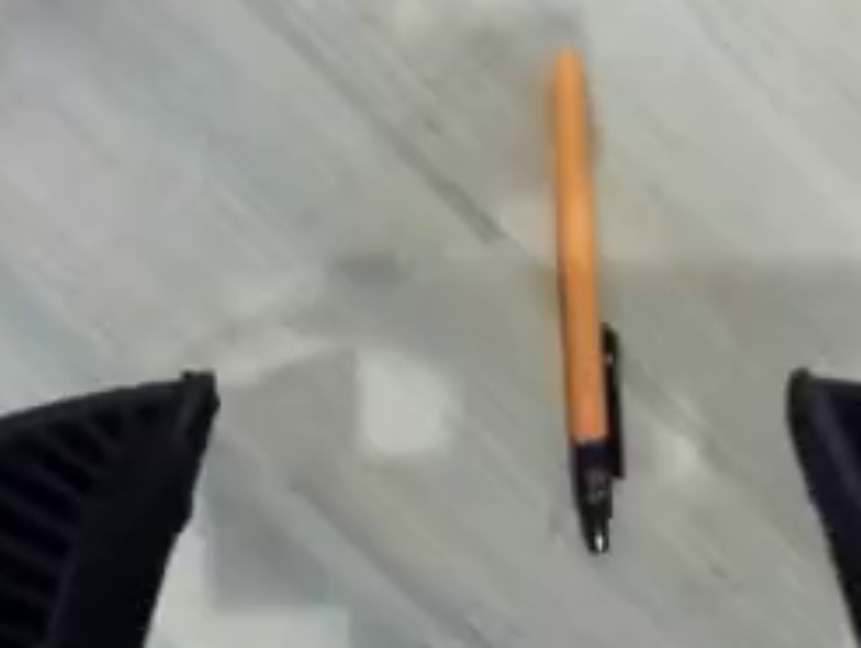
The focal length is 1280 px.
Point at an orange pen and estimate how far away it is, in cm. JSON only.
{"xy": [586, 338], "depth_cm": 36.8}
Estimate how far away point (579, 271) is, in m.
0.368
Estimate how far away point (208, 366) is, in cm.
36.7
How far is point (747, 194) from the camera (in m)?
0.380
